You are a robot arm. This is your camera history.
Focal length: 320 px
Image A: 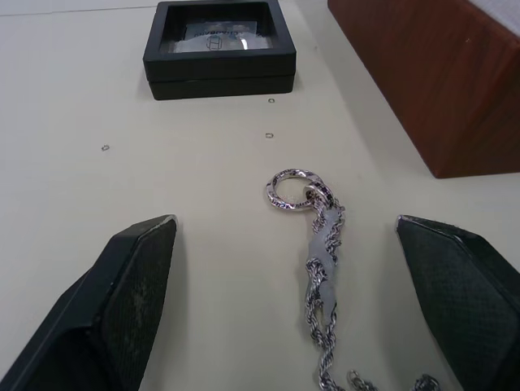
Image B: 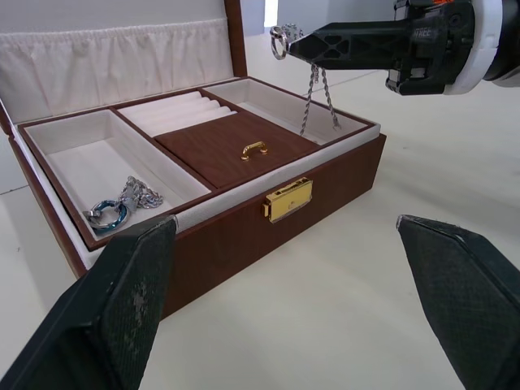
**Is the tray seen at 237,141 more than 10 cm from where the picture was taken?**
Yes

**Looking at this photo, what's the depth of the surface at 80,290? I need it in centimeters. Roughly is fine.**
6

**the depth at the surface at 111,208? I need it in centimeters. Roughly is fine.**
19

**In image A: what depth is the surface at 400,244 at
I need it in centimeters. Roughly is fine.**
10

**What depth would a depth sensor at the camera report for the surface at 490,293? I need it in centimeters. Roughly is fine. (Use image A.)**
6

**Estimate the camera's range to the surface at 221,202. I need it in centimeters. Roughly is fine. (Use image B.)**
16

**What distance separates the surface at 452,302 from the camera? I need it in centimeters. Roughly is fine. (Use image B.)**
7

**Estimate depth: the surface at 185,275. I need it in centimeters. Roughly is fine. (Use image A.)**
9

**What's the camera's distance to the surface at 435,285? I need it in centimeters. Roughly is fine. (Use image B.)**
8

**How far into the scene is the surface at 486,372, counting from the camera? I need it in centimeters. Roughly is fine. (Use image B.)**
6

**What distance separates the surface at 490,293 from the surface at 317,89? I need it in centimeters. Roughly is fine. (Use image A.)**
12

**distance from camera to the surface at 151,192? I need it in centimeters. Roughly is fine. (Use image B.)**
19

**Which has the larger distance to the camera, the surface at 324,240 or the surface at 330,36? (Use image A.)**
surface at 330,36

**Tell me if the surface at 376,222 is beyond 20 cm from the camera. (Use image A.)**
No

